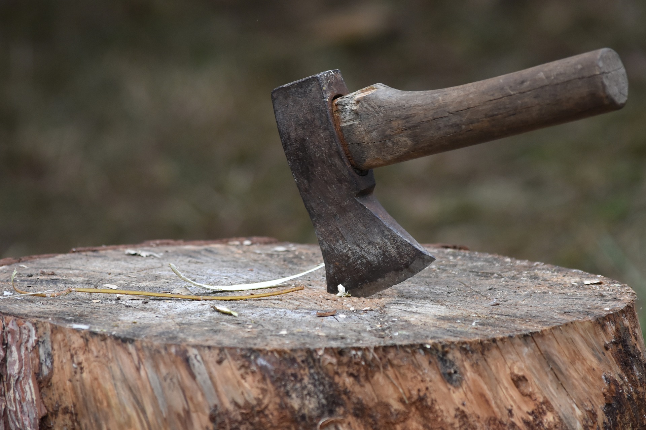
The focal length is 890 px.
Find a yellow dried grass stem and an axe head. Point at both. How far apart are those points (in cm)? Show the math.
Yellow dried grass stem: pixel (150, 293), depth ≈ 61.8 cm
Axe head: pixel (341, 194), depth ≈ 63.9 cm
Offset in the image plane ≈ 15.0 cm
Depth offset = 63.9 - 61.8 = 2.1 cm
Straight-line distance = √(offset in the image plane² + depth offset²) = √(15.0² + 2.1²) = 15.1 cm
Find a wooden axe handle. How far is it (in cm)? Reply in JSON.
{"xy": [477, 110], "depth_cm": 57.1}
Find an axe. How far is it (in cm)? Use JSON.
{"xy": [411, 133], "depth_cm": 60.0}
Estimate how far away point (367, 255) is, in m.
0.64
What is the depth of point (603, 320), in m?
0.57
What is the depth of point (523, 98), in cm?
55.5
